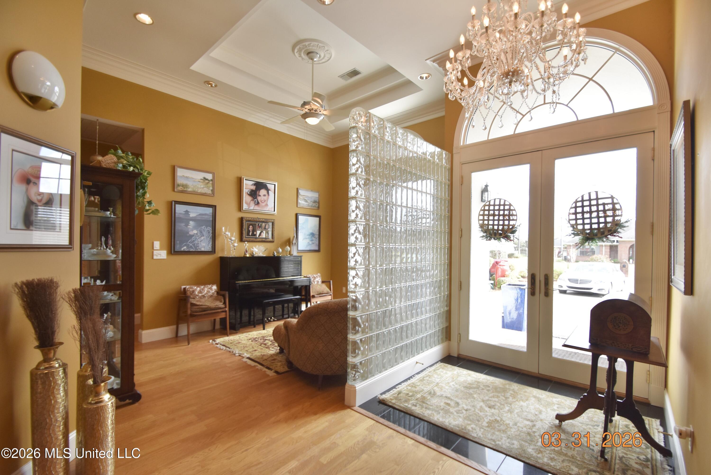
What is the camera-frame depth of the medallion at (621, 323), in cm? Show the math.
Edge pixels: (607, 323), (633, 323)
Actual span across the line of sight ≈ 17.8 cm
Span in pixels = 633 - 607 = 26 px
Focal length ≈ 300 px
Depth = focal length * actual span / span in pixels = 300 * 17.8 / 26 = 205.4 cm
